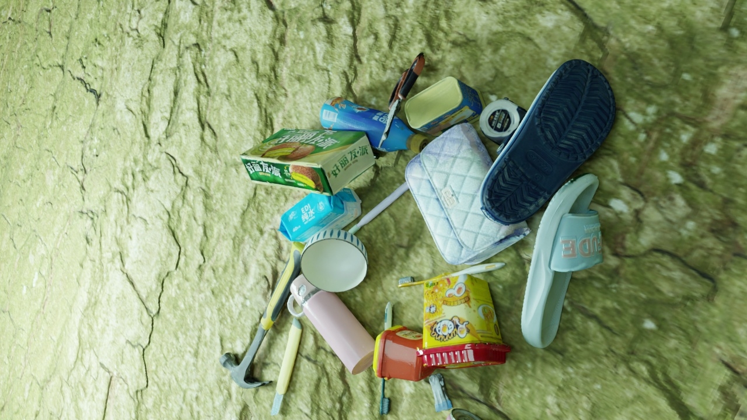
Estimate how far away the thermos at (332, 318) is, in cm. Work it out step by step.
Edge pixels: (297, 276), (370, 366)
True size parallel to the image plane ≈ 20.5 cm
Size in pixels = sqrt((370 - 297)^2 + (366 - 276)^2) = 116 px
Focal length ≈ 540 px
Distance from the camera = focal length * true size / size in pixels = 540 * 20.5 / 116 = 95.4 cm
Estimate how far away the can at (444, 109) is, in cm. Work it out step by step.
Edge pixels: (408, 125), (478, 92)
True size parallel to the image plane ≈ 12.1 cm
Size in pixels = sqrt((478 - 408)^2 + (125 - 92)^2) = 77 px
Distance from the camera = focal length * true size / size in pixels = 540 * 12.1 / 77 = 84.9 cm
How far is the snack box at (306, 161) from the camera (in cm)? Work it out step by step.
Edge pixels: (239, 156), (374, 162)
True size parallel to the image plane ≈ 23.8 cm
Size in pixels = sqrt((374 - 239)^2 + (162 - 156)^2) = 135 px
Distance from the camera = focal length * true size / size in pixels = 540 * 23.8 / 135 = 95.2 cm
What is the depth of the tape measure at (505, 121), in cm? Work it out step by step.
Edge pixels: (512, 101), (488, 139)
True size parallel to the image plane ≈ 6.7 cm
Size in pixels = sqrt((512 - 488)^2 + (139 - 101)^2) = 45 px
Distance from the camera = focal length * true size / size in pixels = 540 * 6.7 / 45 = 80.4 cm
